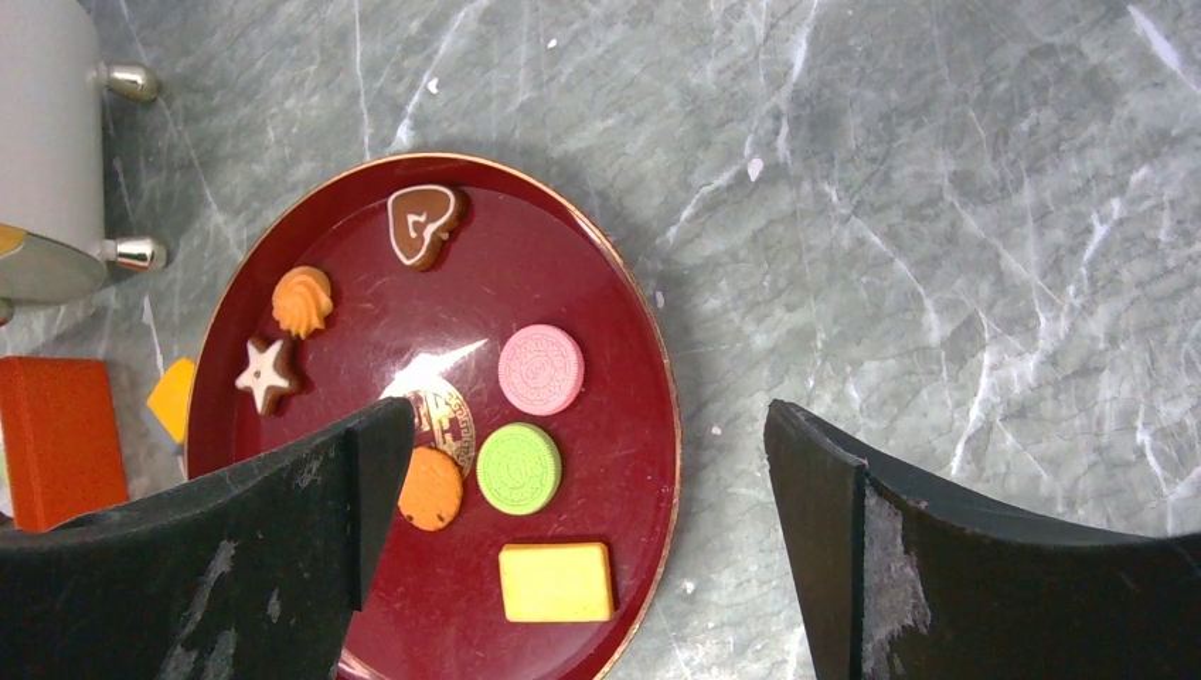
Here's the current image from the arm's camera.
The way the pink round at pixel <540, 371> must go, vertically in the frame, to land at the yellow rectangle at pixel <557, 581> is down.
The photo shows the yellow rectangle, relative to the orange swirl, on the right.
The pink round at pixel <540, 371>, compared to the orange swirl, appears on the right side in the image.
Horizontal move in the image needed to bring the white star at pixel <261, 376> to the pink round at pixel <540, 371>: right.
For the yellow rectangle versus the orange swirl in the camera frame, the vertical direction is down.
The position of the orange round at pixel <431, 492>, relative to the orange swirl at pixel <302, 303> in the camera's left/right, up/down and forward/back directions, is 8.5 cm right, 10.1 cm down and 3.4 cm back.
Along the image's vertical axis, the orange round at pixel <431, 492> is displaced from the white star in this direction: down.
